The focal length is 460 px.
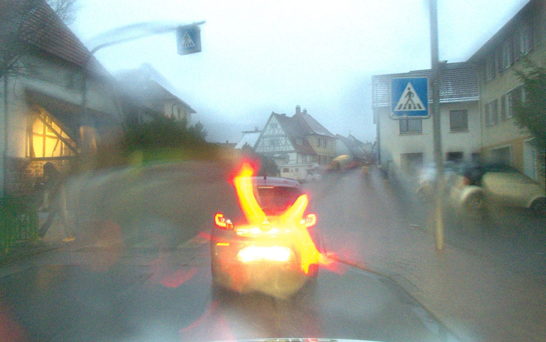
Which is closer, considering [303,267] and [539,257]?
[303,267]

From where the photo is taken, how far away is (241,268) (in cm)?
611

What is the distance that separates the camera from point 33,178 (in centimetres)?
2135

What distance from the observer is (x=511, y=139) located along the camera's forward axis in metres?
22.4

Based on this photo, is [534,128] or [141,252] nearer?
[141,252]

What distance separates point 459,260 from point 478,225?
196 inches

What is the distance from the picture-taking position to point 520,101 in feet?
40.2

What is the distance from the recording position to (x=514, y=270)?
6783 mm

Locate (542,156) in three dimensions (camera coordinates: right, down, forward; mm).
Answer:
(6617, -271, 11451)

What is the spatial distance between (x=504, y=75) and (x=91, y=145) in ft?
65.2

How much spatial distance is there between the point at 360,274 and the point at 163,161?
752 inches

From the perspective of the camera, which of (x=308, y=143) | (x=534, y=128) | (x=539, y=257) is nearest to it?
(x=539, y=257)

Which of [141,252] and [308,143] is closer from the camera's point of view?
[141,252]

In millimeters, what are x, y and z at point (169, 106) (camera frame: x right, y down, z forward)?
(-12285, -6618, 52034)

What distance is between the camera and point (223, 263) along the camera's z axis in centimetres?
610

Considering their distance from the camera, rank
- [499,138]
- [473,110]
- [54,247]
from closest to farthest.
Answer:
1. [54,247]
2. [499,138]
3. [473,110]

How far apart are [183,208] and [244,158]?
48.7ft

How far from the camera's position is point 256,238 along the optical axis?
617cm

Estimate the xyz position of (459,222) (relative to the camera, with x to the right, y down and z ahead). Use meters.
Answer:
(5.11, 1.44, 12.90)

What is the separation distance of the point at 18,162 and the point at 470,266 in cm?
1976

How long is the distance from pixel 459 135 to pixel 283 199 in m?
29.2

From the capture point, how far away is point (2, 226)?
822cm

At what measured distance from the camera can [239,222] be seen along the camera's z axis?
6.25m
